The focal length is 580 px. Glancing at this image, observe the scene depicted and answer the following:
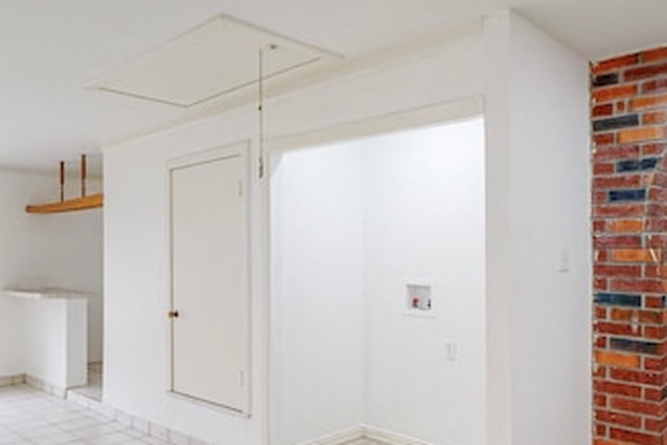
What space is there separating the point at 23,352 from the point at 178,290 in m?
3.54

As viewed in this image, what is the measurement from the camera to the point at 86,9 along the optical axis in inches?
102

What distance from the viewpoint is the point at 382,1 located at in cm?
249

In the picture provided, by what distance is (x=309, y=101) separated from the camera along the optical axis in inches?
140

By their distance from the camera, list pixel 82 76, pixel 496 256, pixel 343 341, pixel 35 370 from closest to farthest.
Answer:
pixel 496 256 → pixel 82 76 → pixel 343 341 → pixel 35 370

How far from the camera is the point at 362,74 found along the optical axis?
128 inches

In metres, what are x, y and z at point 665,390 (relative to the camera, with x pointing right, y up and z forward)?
(1.75, -0.88, 2.91)

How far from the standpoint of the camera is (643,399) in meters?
2.86

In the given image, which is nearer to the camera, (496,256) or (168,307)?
(496,256)

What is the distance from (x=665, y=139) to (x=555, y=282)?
91 centimetres

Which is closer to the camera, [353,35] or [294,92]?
[353,35]

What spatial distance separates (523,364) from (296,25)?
1865mm

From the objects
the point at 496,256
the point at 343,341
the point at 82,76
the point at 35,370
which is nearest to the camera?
the point at 496,256

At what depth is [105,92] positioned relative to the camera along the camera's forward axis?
151 inches

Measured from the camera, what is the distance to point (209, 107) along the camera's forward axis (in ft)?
13.7

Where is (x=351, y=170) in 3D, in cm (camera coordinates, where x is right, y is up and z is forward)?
(15, 38, 440)

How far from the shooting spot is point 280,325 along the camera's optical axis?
386cm

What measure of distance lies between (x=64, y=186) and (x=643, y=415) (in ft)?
21.5

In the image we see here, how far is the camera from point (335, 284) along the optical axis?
425cm

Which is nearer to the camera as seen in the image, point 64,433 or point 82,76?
point 82,76

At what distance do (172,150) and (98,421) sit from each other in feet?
8.27

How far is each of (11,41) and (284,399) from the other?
2554 millimetres

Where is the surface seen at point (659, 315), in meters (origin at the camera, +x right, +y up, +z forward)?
(1.66, -0.47, 2.84)
